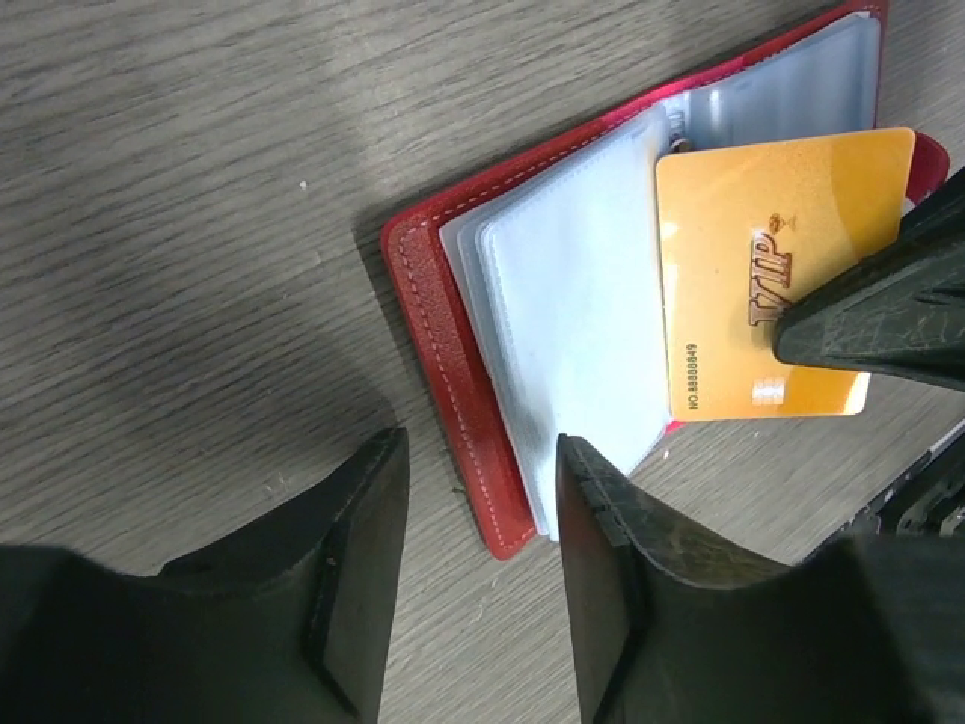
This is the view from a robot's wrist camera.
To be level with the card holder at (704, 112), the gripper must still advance 6.3 cm.
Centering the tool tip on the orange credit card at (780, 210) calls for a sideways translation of 7.2 cm right.
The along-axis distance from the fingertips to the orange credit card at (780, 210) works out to 4.5 cm.
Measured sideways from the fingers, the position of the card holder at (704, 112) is 5.5 cm right.
